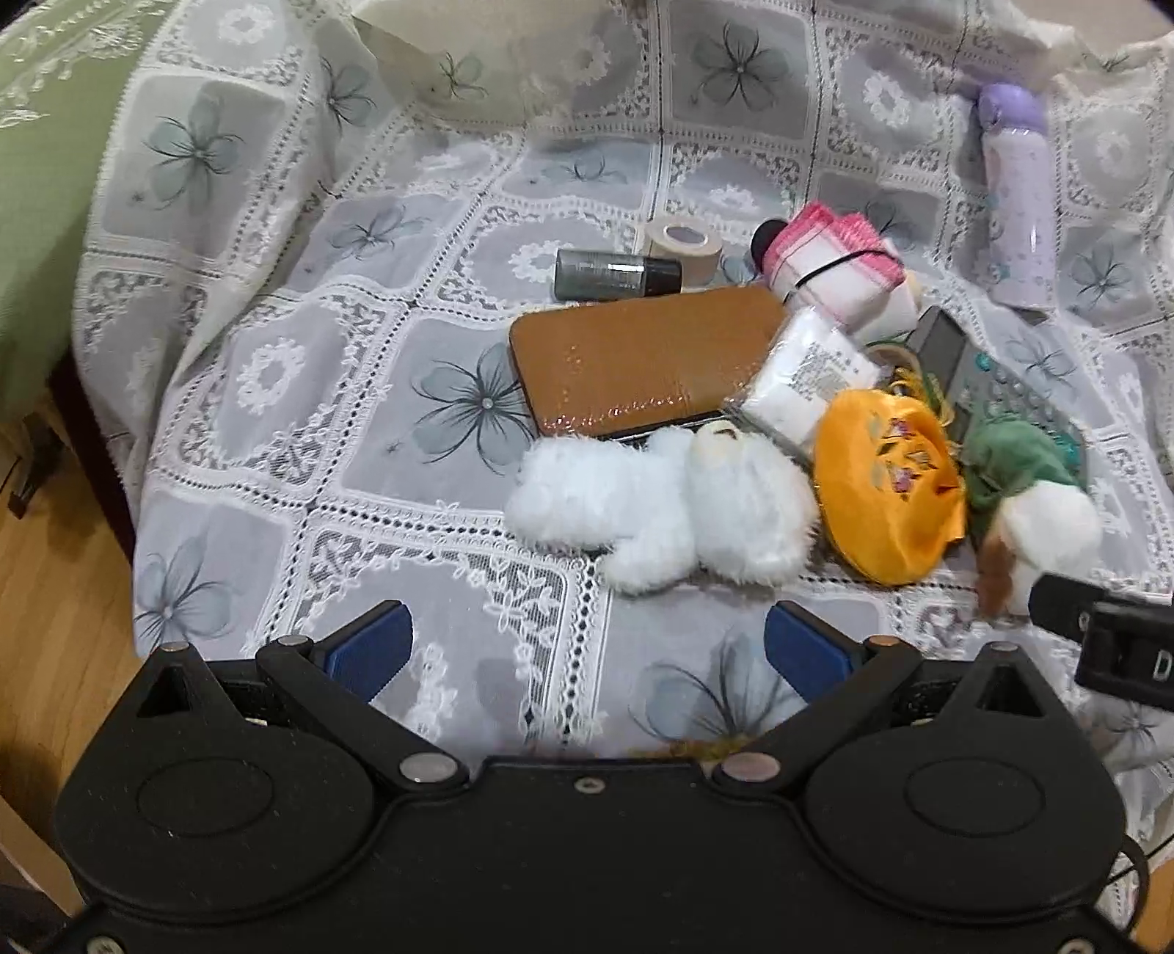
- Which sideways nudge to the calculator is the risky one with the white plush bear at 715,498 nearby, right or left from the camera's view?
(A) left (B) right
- (A)
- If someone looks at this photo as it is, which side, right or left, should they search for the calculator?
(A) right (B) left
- (A)
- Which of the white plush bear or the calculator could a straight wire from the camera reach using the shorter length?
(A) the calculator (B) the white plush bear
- (B)
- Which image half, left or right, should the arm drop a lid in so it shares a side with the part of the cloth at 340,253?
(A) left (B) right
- (A)
